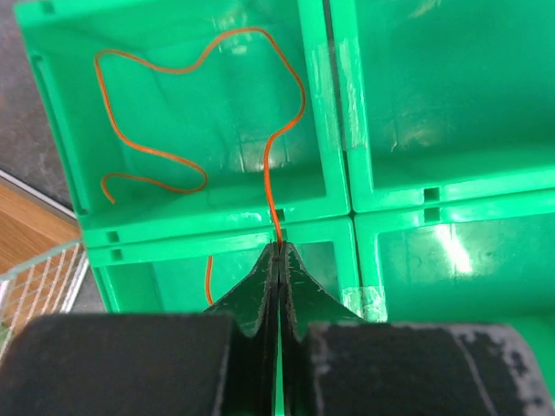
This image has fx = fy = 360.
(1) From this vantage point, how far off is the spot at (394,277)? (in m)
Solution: 0.251
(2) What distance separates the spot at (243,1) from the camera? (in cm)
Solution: 17.8
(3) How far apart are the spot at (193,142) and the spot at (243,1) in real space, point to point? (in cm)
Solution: 10.0
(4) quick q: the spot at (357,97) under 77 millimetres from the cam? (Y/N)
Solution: N
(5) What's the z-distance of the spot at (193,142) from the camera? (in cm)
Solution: 24.9
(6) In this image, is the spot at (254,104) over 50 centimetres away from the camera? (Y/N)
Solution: N
